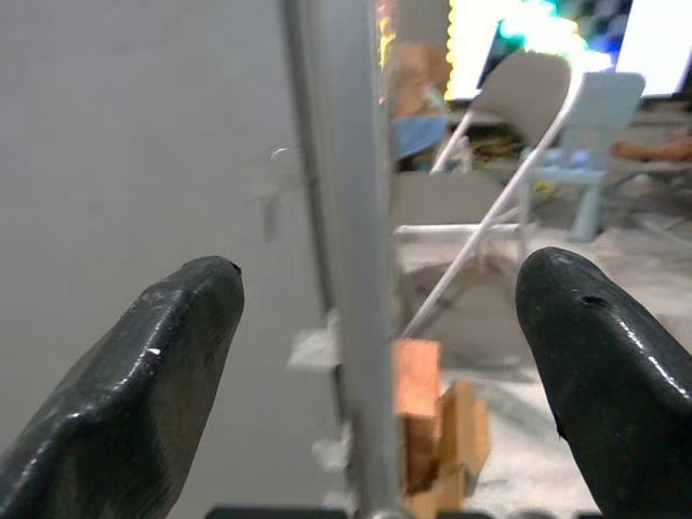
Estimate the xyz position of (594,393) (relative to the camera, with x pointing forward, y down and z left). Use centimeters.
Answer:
(7.2, 2.2, -4.0)

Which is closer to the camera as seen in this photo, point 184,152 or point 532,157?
point 184,152

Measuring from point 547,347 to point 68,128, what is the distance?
247mm

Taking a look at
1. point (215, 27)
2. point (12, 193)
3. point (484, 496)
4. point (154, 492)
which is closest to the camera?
point (154, 492)

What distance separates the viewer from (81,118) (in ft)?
0.73

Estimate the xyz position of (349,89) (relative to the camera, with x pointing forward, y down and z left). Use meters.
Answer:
(0.205, -0.080, 0.000)

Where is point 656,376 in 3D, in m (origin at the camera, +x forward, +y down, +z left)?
(0.061, 0.016, -0.042)

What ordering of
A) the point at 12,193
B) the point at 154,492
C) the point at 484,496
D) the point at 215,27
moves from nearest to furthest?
the point at 154,492 < the point at 215,27 < the point at 12,193 < the point at 484,496

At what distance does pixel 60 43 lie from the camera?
20.3 cm

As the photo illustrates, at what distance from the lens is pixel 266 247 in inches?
9.86

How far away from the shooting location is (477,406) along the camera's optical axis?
1025 mm

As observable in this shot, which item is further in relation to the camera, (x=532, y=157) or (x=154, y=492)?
(x=532, y=157)

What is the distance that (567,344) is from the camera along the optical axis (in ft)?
0.26

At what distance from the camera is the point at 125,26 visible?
19.6 cm

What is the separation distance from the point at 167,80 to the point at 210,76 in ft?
0.07

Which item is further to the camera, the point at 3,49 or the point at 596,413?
the point at 3,49

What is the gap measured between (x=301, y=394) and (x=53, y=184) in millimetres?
206

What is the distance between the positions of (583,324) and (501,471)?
0.96 m

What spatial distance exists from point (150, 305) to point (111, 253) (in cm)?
22.7

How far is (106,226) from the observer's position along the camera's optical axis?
0.843 feet

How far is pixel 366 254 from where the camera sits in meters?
0.25

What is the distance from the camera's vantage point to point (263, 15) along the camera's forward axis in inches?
7.48
